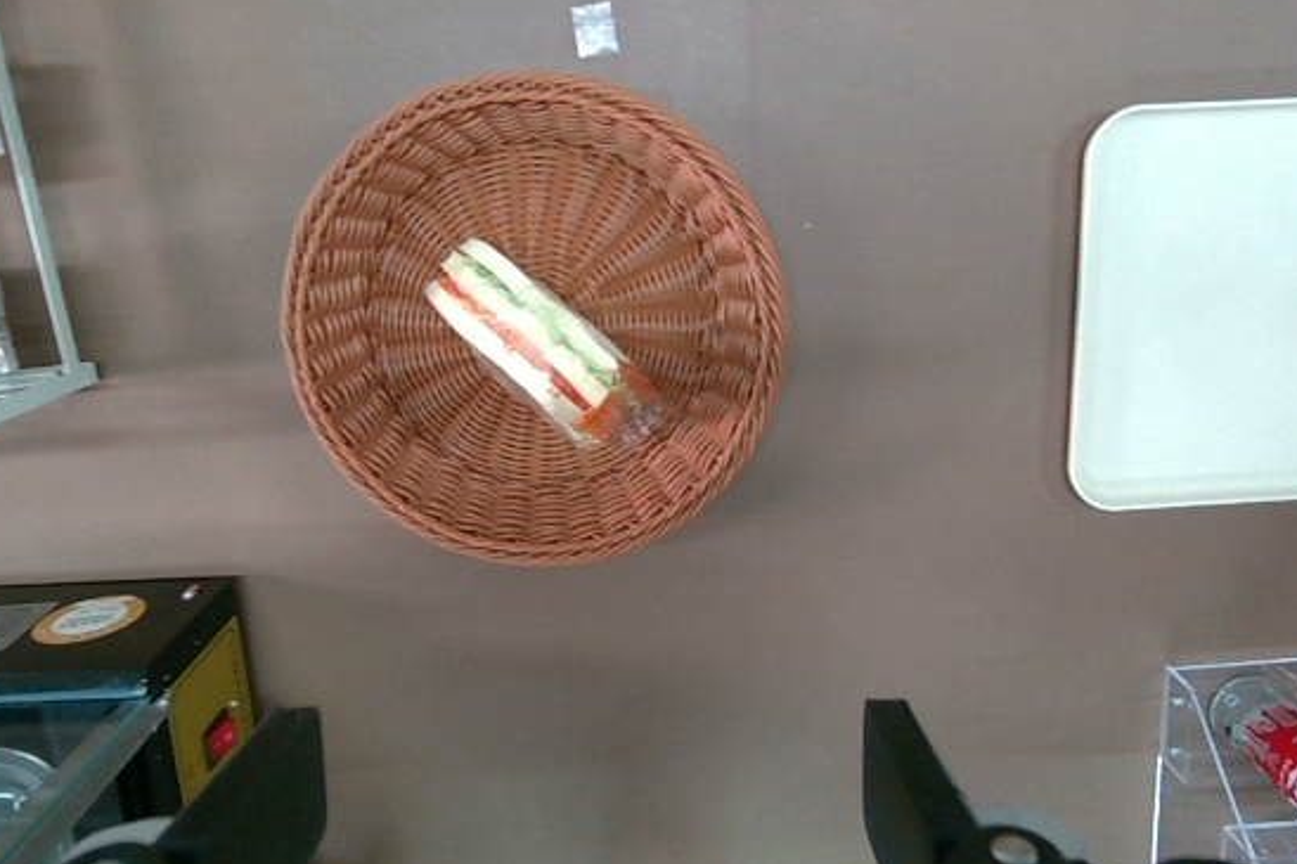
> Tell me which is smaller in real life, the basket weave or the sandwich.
The sandwich
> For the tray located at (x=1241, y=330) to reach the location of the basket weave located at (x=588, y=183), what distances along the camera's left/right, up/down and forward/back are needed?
Left by 42.6 cm, up by 8.8 cm, back by 3.5 cm
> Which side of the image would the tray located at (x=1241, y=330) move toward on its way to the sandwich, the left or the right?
Left
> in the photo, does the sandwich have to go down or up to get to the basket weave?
Up
